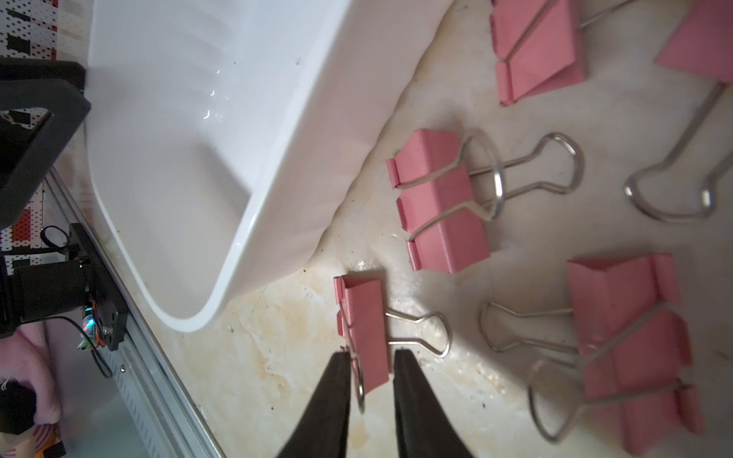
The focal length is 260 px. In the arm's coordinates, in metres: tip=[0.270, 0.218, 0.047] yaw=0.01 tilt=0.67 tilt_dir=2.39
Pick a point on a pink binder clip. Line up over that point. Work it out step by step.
Pink binder clip: pixel (360, 317)
Where the gripper would land: (409, 332)
Error right in the picture ≈ -0.019 m
Error up in the picture ≈ 0.008 m
Picture right, in the arm's axes = (cos(yaw), sin(yaw)) = (cos(0.01), sin(0.01)) = (1.000, 0.010)
Picture up, in the arm's axes = (-sin(yaw), cos(yaw)) = (-0.010, 1.000)
Move = error right × picture right + error up × picture up = -0.019 × (1.000, 0.010) + 0.008 × (-0.010, 1.000) = (-0.019, 0.008) m
Target = tip + move = (0.270, 0.218) + (-0.019, 0.008) = (0.251, 0.226) m
Length of the move = √((-0.019)² + 0.008²) = 0.021 m
Lined up before the move (within 0.02 m)? 0.021 ≥ 0.02, so no
